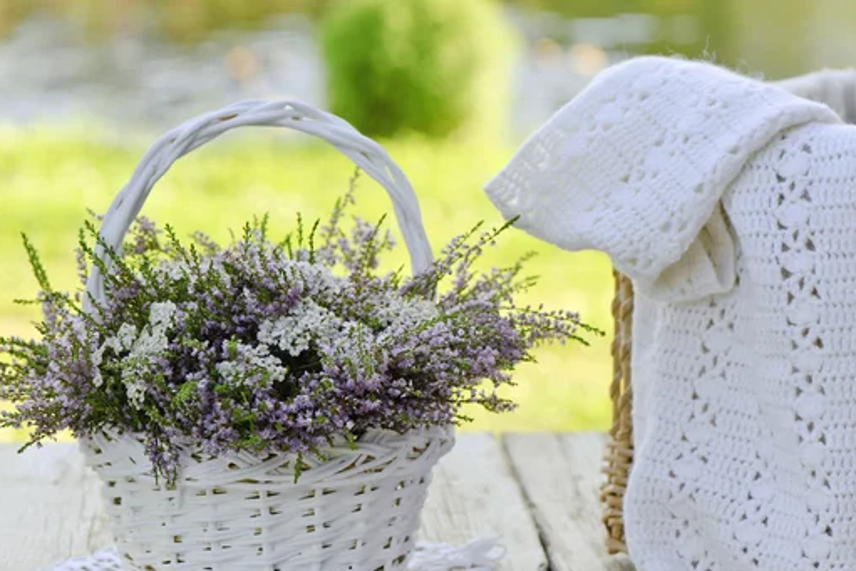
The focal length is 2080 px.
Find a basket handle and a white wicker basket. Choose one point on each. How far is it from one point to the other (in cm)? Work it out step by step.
Basket handle: pixel (258, 118), depth ≈ 122.2 cm
White wicker basket: pixel (248, 494), depth ≈ 119.9 cm
Offset across the image ≈ 21.9 cm
Depth offset = 122.2 - 119.9 = 2.3 cm
Total distance = sqrt(offset across the image^2 + depth offset^2) = sqrt(21.9^2 + 2.3^2) = 22.0 cm
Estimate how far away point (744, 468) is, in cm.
127.1
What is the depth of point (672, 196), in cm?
122.3
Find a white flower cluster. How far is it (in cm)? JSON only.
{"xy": [138, 350], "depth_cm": 117.3}
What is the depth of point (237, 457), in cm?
117.9
